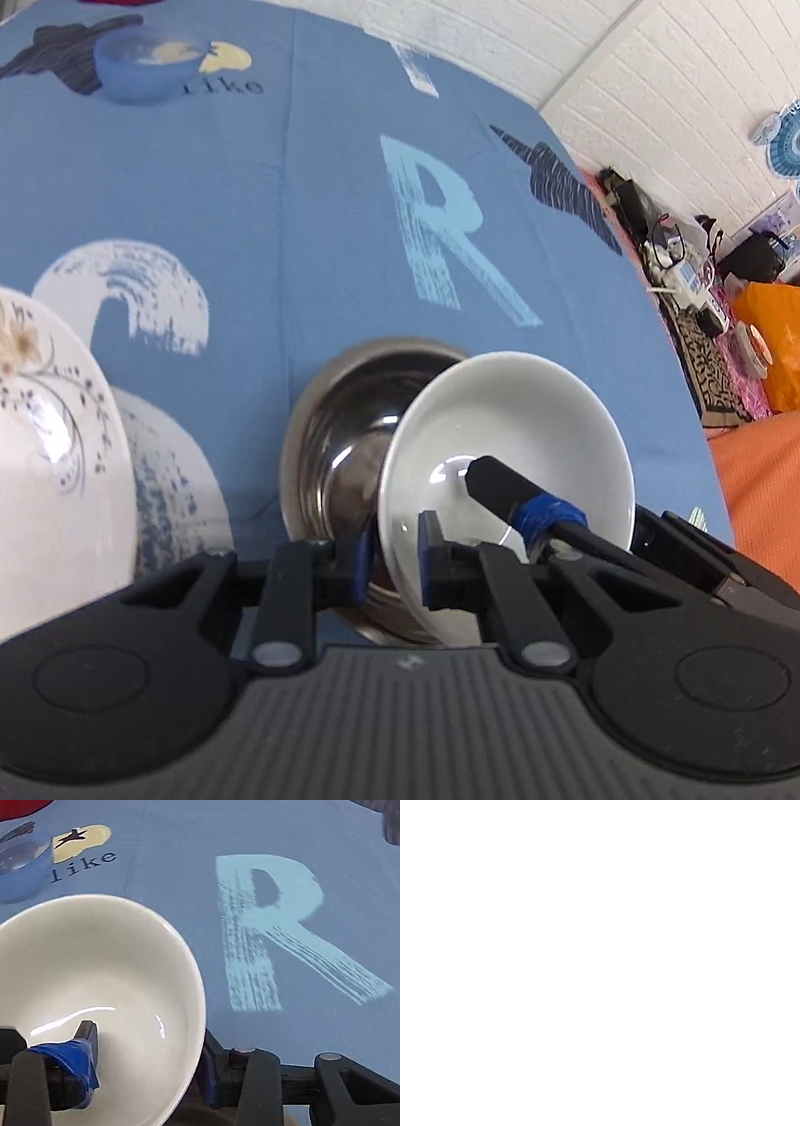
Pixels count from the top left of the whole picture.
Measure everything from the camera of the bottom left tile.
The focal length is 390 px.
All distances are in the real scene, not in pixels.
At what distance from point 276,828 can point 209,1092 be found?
1.304 feet

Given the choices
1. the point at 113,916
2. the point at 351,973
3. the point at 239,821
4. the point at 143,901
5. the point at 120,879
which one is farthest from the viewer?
the point at 239,821

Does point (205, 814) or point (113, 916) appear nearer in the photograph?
point (113, 916)

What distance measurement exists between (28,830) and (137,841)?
0.229m

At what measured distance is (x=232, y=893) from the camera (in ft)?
1.179

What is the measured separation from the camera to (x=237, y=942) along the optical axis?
0.312 meters

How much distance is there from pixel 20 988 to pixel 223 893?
9.61 inches

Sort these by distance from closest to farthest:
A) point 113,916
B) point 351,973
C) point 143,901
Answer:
point 113,916
point 351,973
point 143,901

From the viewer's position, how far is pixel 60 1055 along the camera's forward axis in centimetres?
10.4

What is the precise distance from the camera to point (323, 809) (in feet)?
1.517

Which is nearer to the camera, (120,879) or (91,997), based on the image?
(91,997)

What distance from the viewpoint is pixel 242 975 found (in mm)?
287

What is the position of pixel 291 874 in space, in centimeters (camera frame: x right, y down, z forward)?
(9.0, -8.4, 36.9)

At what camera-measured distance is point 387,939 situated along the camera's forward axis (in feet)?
0.954

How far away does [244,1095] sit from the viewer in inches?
3.12

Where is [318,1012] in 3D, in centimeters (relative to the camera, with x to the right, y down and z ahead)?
(8.0, 3.3, 25.5)

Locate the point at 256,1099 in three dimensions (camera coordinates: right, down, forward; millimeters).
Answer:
(12, 28, 78)

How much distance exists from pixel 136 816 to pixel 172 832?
0.288ft

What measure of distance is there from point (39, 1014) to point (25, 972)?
19 mm

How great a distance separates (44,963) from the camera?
0.481 feet

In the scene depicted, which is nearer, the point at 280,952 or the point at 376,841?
the point at 280,952

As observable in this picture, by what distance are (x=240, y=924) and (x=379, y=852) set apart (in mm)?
187

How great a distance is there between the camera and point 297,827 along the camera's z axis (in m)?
0.436
